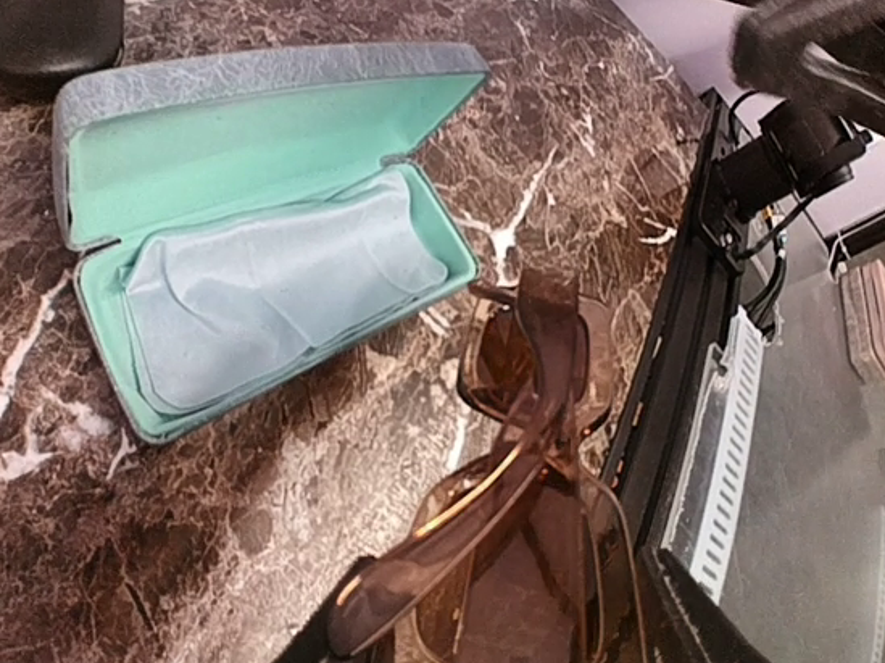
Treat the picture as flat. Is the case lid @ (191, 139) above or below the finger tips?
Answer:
Above
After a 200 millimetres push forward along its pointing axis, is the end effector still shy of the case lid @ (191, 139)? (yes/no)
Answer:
No
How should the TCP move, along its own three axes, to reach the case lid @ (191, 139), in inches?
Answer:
3.9 inches to the left / 2.7 inches up / 3.7 inches forward
